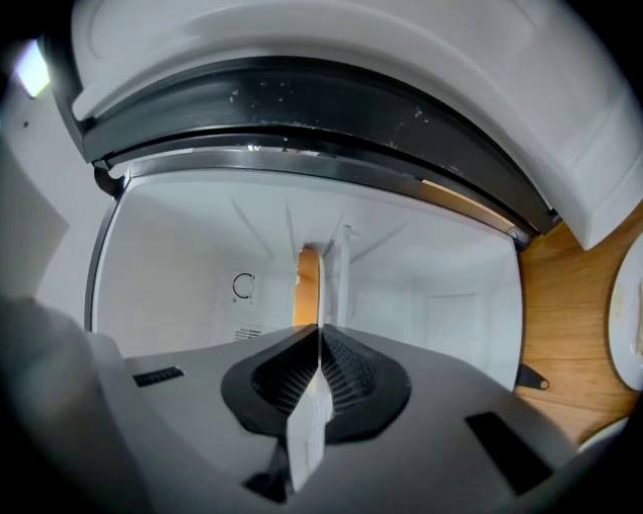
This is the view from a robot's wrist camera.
Q1. Give the pixel coordinates of a plate.
A1. column 340, row 276

Q2. Tell me the distance between the camera and pixel column 351, row 300.
A2. Pixel column 351, row 300 is at a depth of 0.282 meters.

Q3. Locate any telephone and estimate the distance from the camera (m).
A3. The camera can't see the telephone from here.

